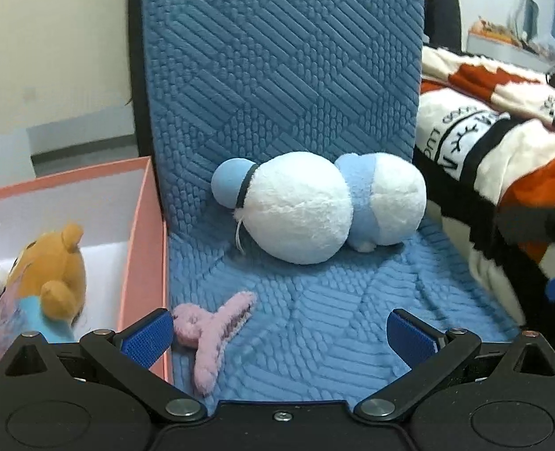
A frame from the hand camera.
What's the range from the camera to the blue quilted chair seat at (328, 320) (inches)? 13.6
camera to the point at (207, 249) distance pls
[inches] 17.3
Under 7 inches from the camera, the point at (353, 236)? nope
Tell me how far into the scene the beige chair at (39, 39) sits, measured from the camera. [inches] 12.6
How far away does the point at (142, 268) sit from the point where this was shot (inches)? 10.8
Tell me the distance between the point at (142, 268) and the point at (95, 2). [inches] 14.3
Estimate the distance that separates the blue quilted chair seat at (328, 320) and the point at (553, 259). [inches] 10.5
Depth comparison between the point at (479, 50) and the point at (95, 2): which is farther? point at (479, 50)
